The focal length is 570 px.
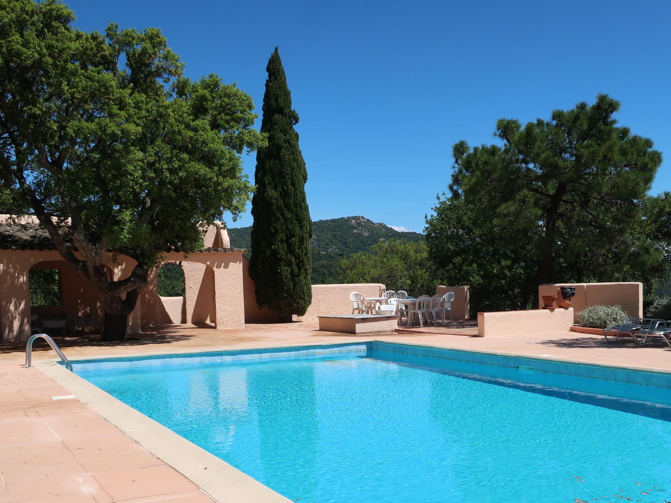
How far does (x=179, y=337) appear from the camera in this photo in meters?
15.0

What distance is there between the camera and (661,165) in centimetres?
1555

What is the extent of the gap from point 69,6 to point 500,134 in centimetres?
1149

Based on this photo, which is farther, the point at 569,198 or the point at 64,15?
the point at 569,198

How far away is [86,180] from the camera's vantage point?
11562mm

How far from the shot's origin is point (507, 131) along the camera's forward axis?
53.8 ft

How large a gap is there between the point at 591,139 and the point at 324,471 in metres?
13.5

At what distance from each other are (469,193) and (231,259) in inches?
289

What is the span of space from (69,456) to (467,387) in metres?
6.33

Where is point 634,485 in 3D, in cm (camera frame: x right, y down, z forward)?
(251, 197, 482)

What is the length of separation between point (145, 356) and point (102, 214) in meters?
3.12

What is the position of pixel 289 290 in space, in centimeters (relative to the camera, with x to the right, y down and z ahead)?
(-152, 127, 1883)

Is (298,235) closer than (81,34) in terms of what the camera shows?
No

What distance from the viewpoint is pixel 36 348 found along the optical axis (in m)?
12.8

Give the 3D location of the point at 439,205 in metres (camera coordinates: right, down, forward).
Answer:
(3.96, -1.75, 21.92)

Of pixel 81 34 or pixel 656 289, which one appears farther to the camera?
pixel 656 289

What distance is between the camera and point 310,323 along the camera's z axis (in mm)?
18812

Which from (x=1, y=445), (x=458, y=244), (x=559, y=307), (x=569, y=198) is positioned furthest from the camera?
(x=458, y=244)

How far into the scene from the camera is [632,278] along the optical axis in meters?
19.2

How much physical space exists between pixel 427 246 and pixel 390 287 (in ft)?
21.3

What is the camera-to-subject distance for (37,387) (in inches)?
298

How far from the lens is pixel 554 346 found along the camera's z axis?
1122 centimetres

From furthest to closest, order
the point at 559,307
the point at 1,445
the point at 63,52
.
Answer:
the point at 559,307 > the point at 63,52 > the point at 1,445
